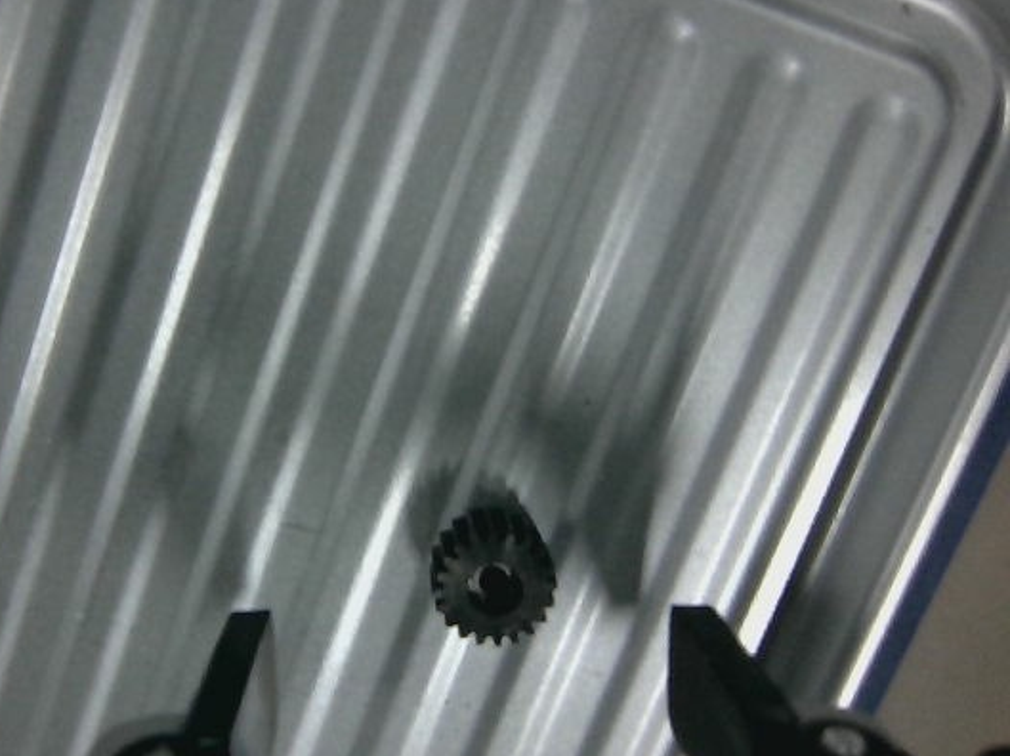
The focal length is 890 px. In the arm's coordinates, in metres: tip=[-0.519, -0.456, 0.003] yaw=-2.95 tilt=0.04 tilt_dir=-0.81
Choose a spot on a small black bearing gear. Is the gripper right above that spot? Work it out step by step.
Small black bearing gear: at (489, 571)
Spot straight below the gripper: (466, 633)
Offset right in the picture ~ 0.004 m
Offset up in the picture ~ 0.016 m
Picture right, in the arm's axes = (cos(yaw), sin(yaw)) = (cos(-2.95), sin(-2.95)) = (-0.982, -0.190)
Picture up, in the arm's axes = (-sin(yaw), cos(yaw)) = (0.190, -0.982)
Move = offset right * picture right + offset up * picture up = 0.004 * (-0.982, -0.190) + 0.016 * (0.190, -0.982) = (-0.001, -0.016) m
Target = tip + move = (-0.519, -0.456) + (-0.001, -0.016) = (-0.520, -0.472) m
Length of the move = sqrt((-0.001)**2 + (-0.016)**2) = 0.016 m
Lined up (within 0.02 m)? 0.016 < 0.02, so yes
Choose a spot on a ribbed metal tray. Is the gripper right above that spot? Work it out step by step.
Ribbed metal tray: at (587, 189)
Spot straight below the gripper: (466, 633)
Offset right in the picture ~ 0.022 m
Offset up in the picture ~ 0.081 m
Picture right, in the arm's axes = (cos(yaw), sin(yaw)) = (cos(-2.95), sin(-2.95)) = (-0.982, -0.190)
Picture up, in the arm's axes = (-sin(yaw), cos(yaw)) = (0.190, -0.982)
Move = offset right * picture right + offset up * picture up = 0.022 * (-0.982, -0.190) + 0.081 * (0.190, -0.982) = (-0.006, -0.084) m
Target = tip + move = (-0.519, -0.456) + (-0.006, -0.084) = (-0.525, -0.540) m
Length of the move = sqrt((-0.006)**2 + (-0.084)**2) = 0.084 m
Lined up (within 0.02 m)? 0.084 >= 0.02, so no
